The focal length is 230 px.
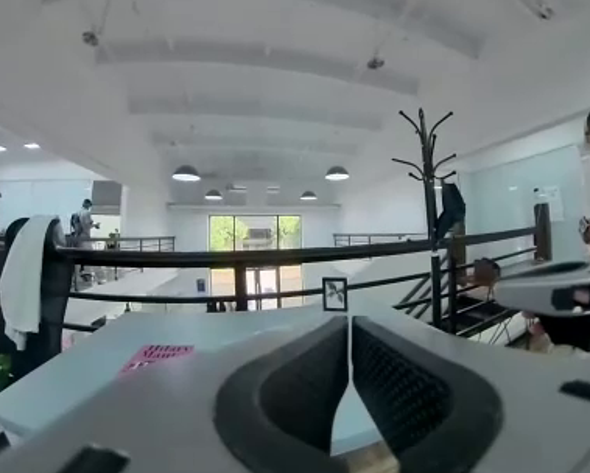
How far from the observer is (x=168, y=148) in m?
5.35

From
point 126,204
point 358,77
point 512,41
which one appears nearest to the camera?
point 512,41

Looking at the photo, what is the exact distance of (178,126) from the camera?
4638mm

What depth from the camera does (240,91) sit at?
372.6 centimetres

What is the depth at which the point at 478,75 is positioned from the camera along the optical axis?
2227 mm

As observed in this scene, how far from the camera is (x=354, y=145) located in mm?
5418

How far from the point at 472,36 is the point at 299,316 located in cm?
379.2

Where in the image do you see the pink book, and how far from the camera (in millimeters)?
[164,355], 673 millimeters

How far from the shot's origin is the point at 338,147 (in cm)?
551.0

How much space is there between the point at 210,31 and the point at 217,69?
74.6 cm

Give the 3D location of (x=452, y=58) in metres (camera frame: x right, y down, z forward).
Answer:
(2.228, -2.607, 2.318)

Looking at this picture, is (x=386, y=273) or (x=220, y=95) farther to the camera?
(x=220, y=95)

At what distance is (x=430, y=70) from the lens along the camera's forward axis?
271.8 cm

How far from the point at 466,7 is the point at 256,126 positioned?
4324mm

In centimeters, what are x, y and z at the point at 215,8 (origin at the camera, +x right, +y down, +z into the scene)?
(-111.7, -264.6, 204.6)

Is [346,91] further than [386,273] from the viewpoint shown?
Yes

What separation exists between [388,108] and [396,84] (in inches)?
28.81

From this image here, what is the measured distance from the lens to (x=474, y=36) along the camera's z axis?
71.37 inches
